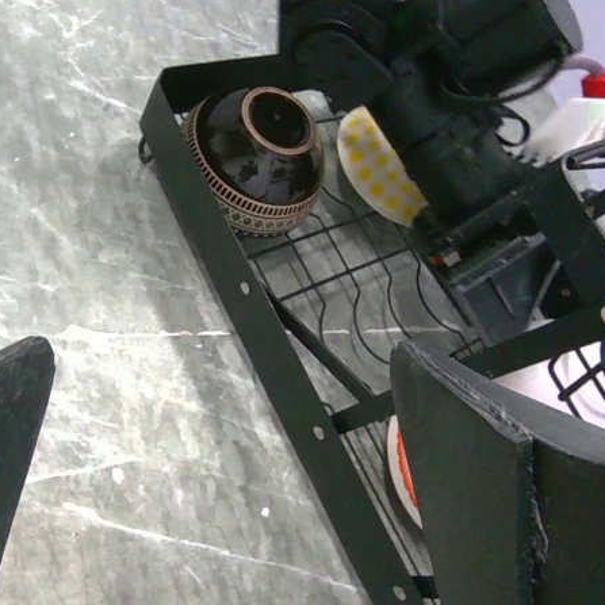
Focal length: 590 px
Operator: Figure out whether the rack or the bowl near (251, 127) is nearer the camera.
Robot: bowl
Operator: The bowl near (251, 127) — how wide is it in reality (cm)? Just the number.
Robot: 8.0
